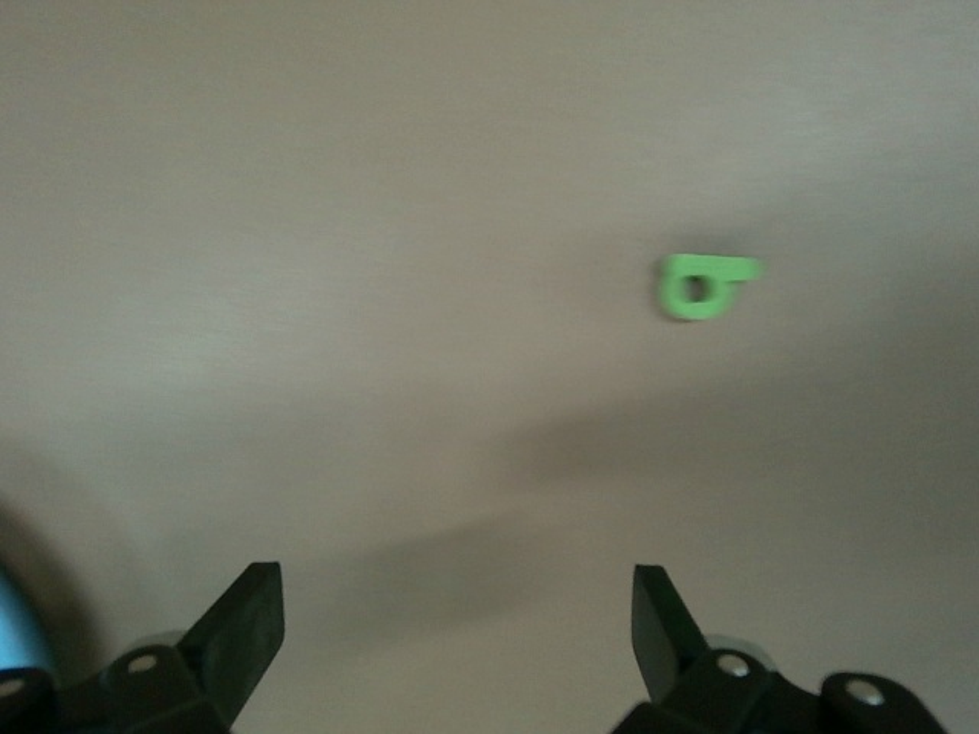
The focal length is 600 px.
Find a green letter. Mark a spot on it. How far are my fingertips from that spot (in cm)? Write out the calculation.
Where the fingertips would meet: pixel (457, 597), depth ≈ 16.4 cm
Green letter: pixel (704, 285), depth ≈ 22.3 cm
Ahead = object depth − fingertip depth = 22.3 − 16.4 = 5.9 cm
Right of the fingertips ≈ 8.9 cm
Down from the fingertips ≈ -9.6 cm
Distance = √(ahead² + right² + down²) = √(5.9² + 8.9² + (-9.6)²) = 14.4 cm
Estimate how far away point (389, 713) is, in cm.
26.4
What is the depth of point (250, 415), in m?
0.247
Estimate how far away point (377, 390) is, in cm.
24.1
